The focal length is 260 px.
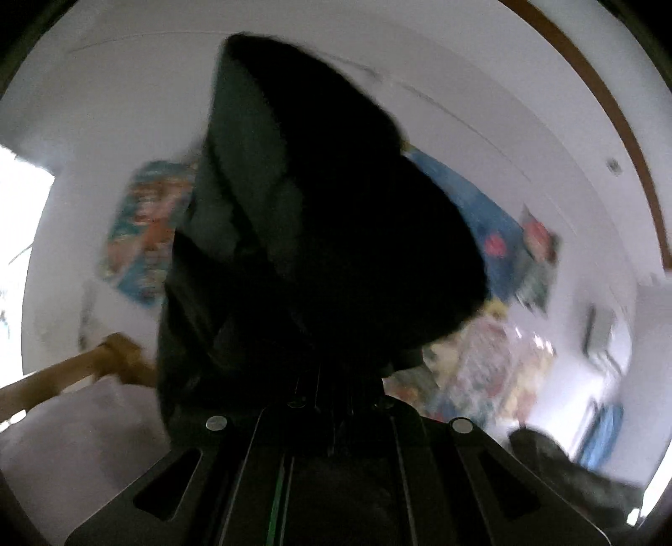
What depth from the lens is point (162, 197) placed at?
0.539 metres

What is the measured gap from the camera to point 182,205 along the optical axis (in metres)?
0.550

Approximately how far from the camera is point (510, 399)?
0.761m

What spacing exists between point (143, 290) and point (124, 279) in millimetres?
78

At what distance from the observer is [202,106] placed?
1.793 ft

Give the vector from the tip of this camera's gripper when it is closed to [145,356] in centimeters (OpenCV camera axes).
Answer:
(-47.2, 14.8, 35.4)

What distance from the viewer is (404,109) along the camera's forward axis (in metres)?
0.666

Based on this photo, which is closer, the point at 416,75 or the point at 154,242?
the point at 154,242

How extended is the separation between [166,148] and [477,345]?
110.2 cm

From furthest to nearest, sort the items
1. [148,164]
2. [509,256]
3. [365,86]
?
[509,256]
[365,86]
[148,164]

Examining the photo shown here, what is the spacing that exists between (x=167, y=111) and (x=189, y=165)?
246 millimetres

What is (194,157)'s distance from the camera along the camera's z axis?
55.1 centimetres

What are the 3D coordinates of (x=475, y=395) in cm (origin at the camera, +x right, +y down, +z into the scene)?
(46.7, 38.5, 72.3)

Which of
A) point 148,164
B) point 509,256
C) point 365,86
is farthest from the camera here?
point 509,256

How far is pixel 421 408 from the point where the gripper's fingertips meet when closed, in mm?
700

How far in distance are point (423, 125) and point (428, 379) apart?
0.782m

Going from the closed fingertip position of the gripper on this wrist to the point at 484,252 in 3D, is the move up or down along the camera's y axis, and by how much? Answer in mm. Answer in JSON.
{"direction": "up", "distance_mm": 128}

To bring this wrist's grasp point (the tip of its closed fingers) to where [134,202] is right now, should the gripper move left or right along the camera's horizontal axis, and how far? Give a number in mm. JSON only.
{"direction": "left", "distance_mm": 561}

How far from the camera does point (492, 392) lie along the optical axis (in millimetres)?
738

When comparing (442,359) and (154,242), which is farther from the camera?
(442,359)

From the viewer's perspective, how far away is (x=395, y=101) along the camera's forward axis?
2.168 feet

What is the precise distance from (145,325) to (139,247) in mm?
206

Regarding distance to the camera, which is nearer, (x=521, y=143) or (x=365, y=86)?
(x=365, y=86)

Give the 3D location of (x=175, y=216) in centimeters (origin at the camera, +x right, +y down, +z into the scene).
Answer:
(-41.4, -16.6, 54.8)

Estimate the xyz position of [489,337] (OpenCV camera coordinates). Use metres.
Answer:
(0.497, 0.179, 0.725)

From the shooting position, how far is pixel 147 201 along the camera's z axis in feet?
1.740

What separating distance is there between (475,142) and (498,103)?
0.346 meters
